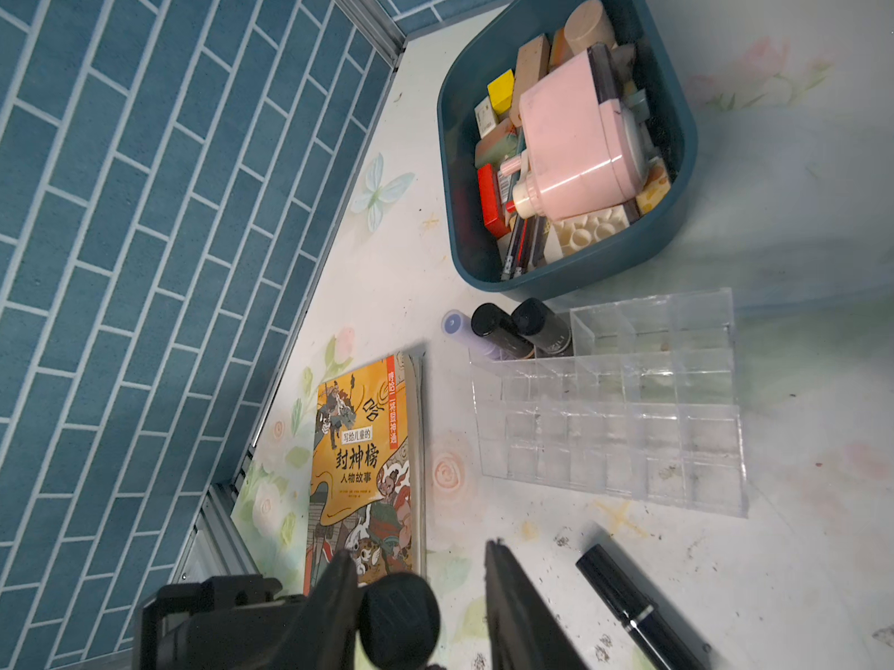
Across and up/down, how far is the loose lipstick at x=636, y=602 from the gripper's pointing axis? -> 127 mm to the right, 130 mm down
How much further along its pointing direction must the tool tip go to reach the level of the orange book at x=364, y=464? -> 229 mm
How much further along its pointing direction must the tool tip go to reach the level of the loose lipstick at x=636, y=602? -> 70 mm
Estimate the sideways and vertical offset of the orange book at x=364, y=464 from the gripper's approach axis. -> 50 mm to the left, 181 mm down
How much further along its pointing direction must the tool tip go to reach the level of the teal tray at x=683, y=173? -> 162 mm
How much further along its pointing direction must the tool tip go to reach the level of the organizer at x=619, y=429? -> 141 mm
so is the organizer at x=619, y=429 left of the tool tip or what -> Nope
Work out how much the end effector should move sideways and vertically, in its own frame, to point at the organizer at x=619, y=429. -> 137 mm to the right, 70 mm down
